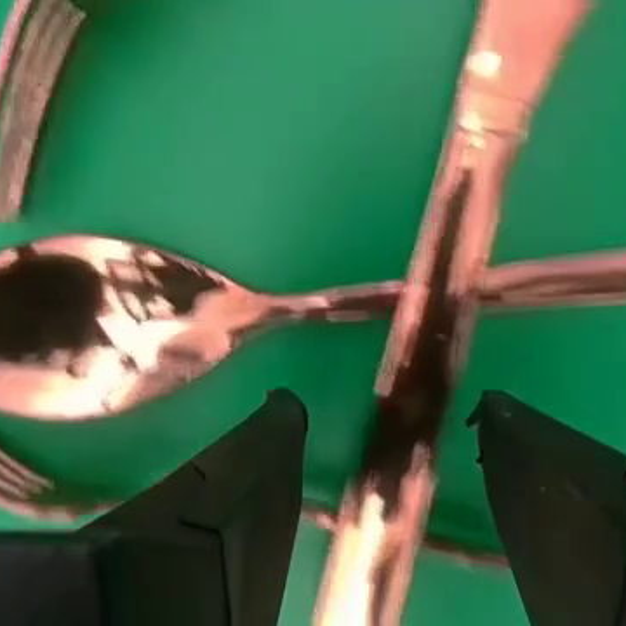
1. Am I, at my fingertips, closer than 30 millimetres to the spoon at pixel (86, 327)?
no
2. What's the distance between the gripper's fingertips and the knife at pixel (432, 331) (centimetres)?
The Euclidean distance from the gripper fingertips to the knife at pixel (432, 331) is 1.8 centimetres.
